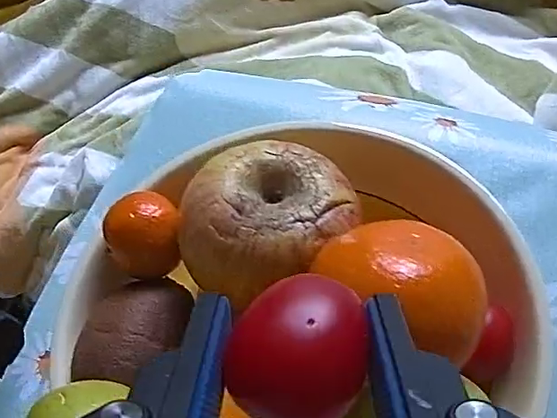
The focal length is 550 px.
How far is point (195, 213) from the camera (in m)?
0.20
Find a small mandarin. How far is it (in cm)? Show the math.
Pixel: (140, 232)
Endpoints: (141, 190), (141, 280)
Span in pixels = 280 - 190 = 90 px
Real span ~ 3.8 cm
Depth = focal length * real span / span in pixels = 550 * 3.8 / 90 = 23.2 cm
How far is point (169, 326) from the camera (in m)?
0.21
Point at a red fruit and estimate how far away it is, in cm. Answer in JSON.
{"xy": [298, 353], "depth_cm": 10.1}
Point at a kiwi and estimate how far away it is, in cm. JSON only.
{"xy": [131, 333], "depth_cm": 20.2}
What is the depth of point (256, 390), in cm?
10.2
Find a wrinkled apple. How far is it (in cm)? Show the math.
Pixel: (267, 220)
Endpoints: (182, 260), (336, 167)
Span in pixels = sqrt((336 - 182)**2 + (260 - 167)**2) = 180 px
Real span ~ 6.8 cm
Depth = focal length * real span / span in pixels = 550 * 6.8 / 180 = 20.8 cm
